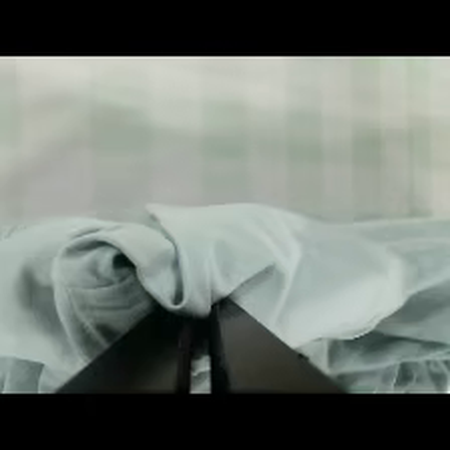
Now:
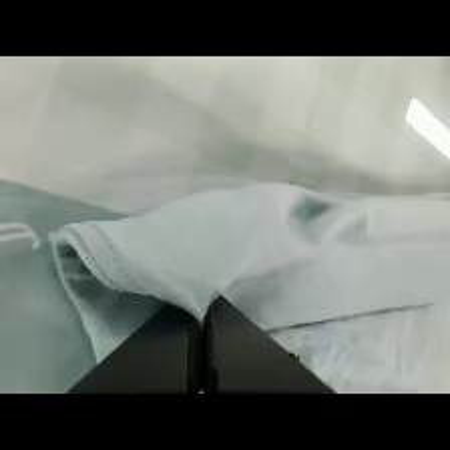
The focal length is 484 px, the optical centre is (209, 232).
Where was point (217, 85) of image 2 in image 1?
out of view
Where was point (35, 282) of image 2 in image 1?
out of view
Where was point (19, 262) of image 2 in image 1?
out of view
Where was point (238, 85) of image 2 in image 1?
out of view
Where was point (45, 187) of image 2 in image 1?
out of view
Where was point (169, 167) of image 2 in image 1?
out of view
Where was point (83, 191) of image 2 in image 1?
out of view
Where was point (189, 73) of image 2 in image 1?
out of view
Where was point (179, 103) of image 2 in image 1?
out of view
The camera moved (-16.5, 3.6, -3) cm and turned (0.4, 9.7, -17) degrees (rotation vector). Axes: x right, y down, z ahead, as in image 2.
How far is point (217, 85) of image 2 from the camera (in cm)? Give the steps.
Same point in image 1: out of view, so can't triangulate
Estimated depth ≈ 24.8 cm
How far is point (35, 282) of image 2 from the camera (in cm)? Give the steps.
Same point in image 1: out of view, so can't triangulate
Estimated depth ≈ 19.4 cm
